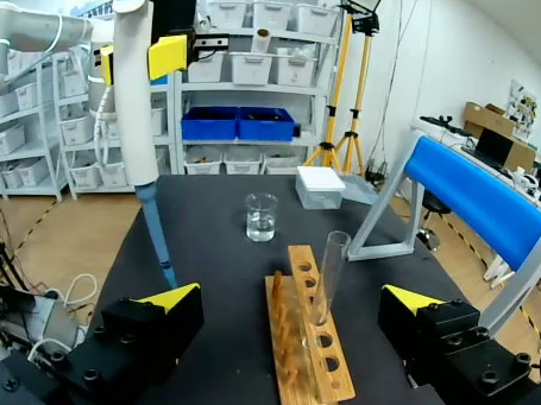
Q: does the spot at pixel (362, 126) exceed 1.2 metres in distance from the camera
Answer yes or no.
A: yes
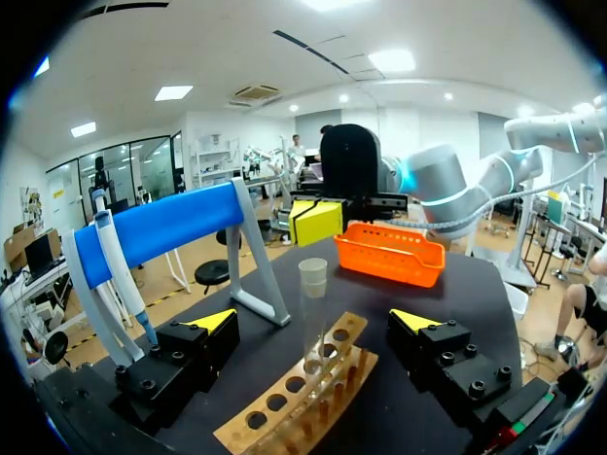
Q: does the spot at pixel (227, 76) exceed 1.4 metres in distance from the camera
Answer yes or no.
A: yes
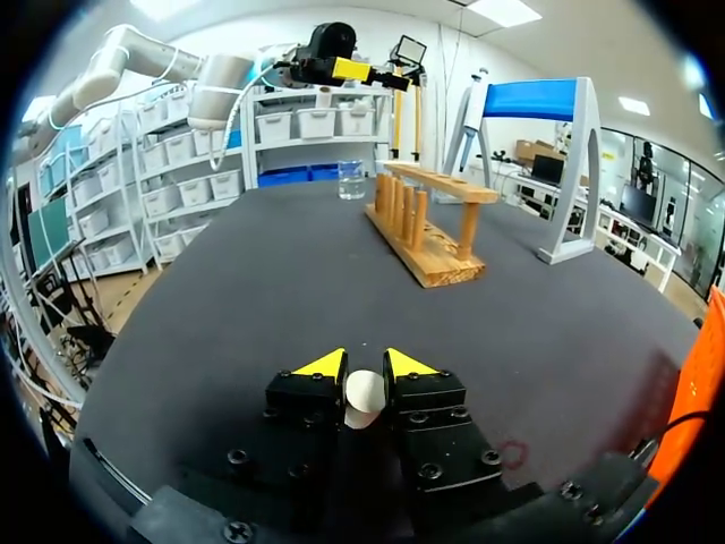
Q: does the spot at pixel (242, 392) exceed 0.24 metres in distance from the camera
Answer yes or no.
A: no
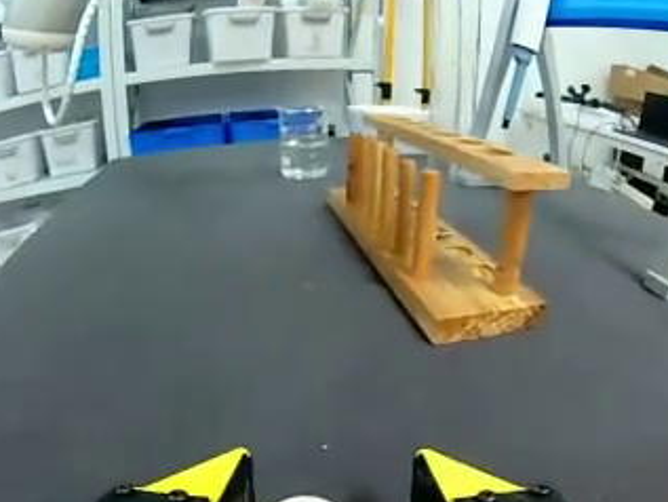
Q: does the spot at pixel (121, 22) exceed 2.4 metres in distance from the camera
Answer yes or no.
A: no
